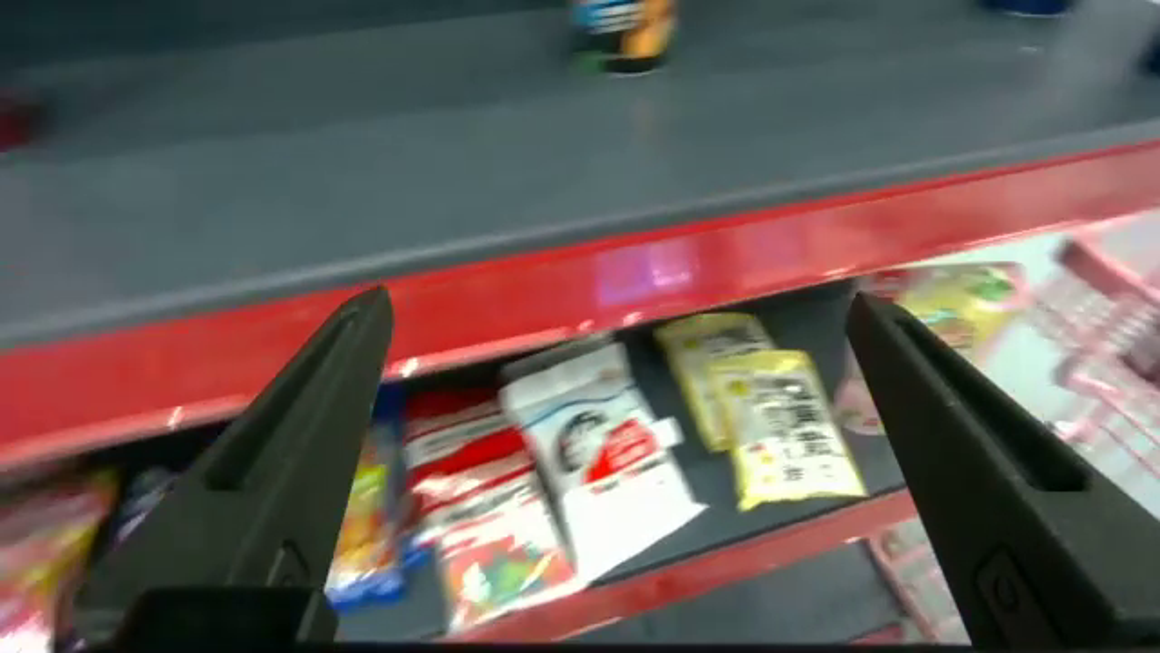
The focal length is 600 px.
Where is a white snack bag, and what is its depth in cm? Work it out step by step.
Pixel: (577, 409)
Edge pixels: (564, 361), (647, 546)
Span in pixels = sqrt((647 - 564)**2 + (546 - 361)**2) = 203 px
Real span ~ 21.5 cm
Distance = focal length * real span / span in pixels = 600 * 21.5 / 203 = 63.5 cm
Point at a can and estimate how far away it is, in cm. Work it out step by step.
Pixel: (622, 28)
Edge pixels: (575, 37), (671, 37)
Span in pixels = 671 - 575 = 96 px
Real span ~ 6.1 cm
Distance = focal length * real span / span in pixels = 600 * 6.1 / 96 = 38.1 cm
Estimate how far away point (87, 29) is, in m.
0.40
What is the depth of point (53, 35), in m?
0.40
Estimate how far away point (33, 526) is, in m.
0.58
